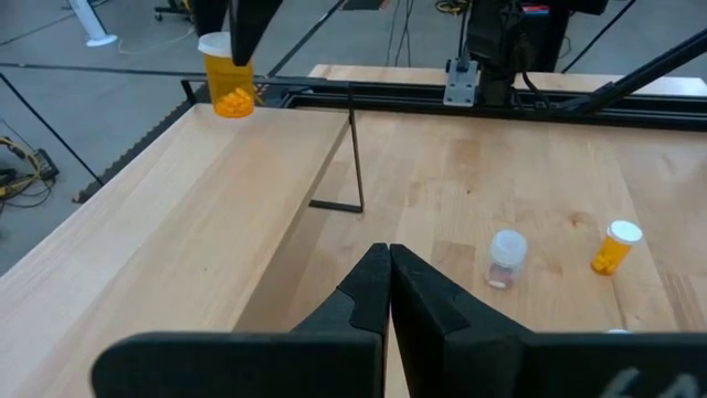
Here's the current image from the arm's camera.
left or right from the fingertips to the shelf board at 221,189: left
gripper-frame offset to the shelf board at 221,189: left: 12.7 cm, then down: 3.9 cm, then forward: 19.6 cm
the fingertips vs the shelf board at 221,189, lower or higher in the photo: lower
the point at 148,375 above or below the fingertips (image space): below
